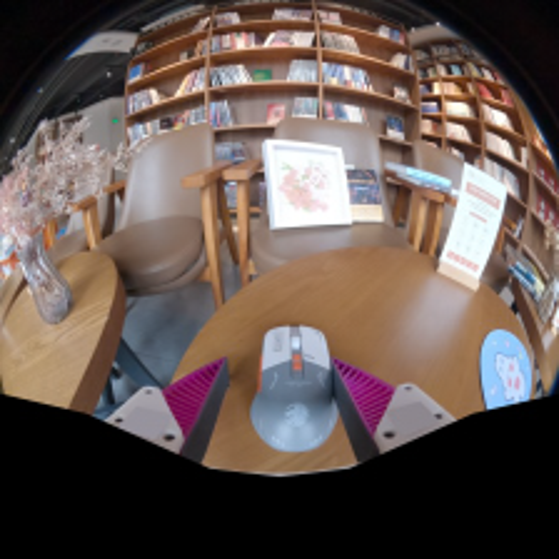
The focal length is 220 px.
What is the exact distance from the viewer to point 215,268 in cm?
70.5

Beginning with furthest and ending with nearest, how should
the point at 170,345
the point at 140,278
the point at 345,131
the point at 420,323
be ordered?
the point at 170,345
the point at 345,131
the point at 140,278
the point at 420,323

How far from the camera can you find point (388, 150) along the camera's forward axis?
1.60 metres

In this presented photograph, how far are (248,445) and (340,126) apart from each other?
1.00m

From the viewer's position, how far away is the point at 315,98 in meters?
1.19

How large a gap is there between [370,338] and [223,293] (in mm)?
623

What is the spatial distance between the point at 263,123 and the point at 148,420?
2.02 m

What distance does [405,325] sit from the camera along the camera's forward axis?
0.787ft

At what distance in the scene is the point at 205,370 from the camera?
131 mm

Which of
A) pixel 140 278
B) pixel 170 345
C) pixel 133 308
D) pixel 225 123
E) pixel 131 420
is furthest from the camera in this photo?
pixel 225 123

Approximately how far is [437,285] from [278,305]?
276mm

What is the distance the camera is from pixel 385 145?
1565 mm

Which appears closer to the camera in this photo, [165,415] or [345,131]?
[165,415]

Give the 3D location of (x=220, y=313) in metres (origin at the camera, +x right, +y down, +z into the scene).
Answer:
(-0.072, 0.042, 0.260)

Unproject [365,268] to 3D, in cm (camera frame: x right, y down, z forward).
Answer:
(14.1, -1.7, 33.9)

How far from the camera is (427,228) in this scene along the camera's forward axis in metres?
0.64

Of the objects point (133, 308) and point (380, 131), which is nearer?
point (133, 308)

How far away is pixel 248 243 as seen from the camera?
0.70 meters

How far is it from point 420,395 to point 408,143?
201.9 centimetres

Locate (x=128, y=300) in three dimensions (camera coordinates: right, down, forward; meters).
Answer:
(-0.861, 0.126, 1.021)

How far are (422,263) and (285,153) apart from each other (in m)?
0.51

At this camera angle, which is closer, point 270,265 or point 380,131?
point 270,265

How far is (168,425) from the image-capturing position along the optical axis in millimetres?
68
